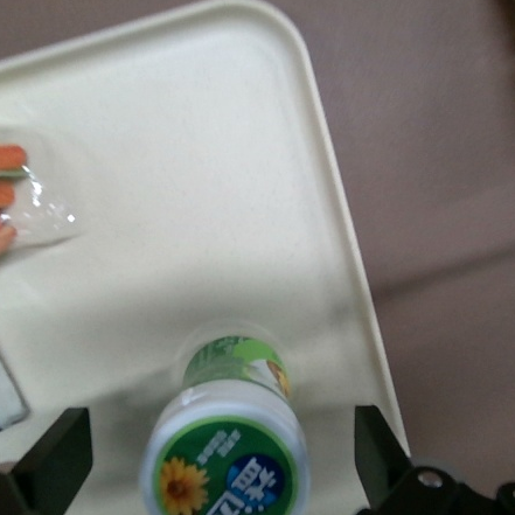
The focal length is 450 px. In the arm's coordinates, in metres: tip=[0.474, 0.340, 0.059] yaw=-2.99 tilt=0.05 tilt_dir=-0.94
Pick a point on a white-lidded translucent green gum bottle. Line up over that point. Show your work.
White-lidded translucent green gum bottle: pixel (224, 471)
Going straight down, the gripper lands at: (226, 411)
Offset right in the image: about 0.000 m
Offset up in the image: about -0.011 m
Image right, in the arm's axes = (cos(yaw), sin(yaw)) = (cos(-2.99), sin(-2.99)) = (-0.989, -0.151)
Image up, in the arm's axes = (-sin(yaw), cos(yaw)) = (0.151, -0.989)
Move = offset right * image right + offset up * image up = 0.000 * (-0.989, -0.151) + (-0.011) * (0.151, -0.989) = (-0.002, 0.011) m
Goal = tip + move = (0.474, 0.340) + (-0.002, 0.011) = (0.472, 0.351) m
Distance to move = sqrt((-0.002)^2 + 0.011^2) = 0.011 m
Lined up before the move (within 0.02 m)? 0.011 < 0.02, so yes
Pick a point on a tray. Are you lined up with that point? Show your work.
Tray: pixel (209, 200)
Going straight down, the gripper lands at: (226, 411)
Offset right in the image: about -0.012 m
Offset up in the image: about 0.075 m
Image right, in the arm's axes = (cos(yaw), sin(yaw)) = (cos(-2.99), sin(-2.99)) = (-0.989, -0.151)
Image up, in the arm's axes = (-sin(yaw), cos(yaw)) = (0.151, -0.989)
Move = offset right * image right + offset up * image up = -0.012 * (-0.989, -0.151) + 0.075 * (0.151, -0.989) = (0.023, -0.072) m
Goal = tip + move = (0.474, 0.340) + (0.023, -0.072) = (0.497, 0.268) m
Distance to move = sqrt(0.023^2 + (-0.072)^2) = 0.076 m
Lined up (within 0.02 m)? 0.076 >= 0.02, so no
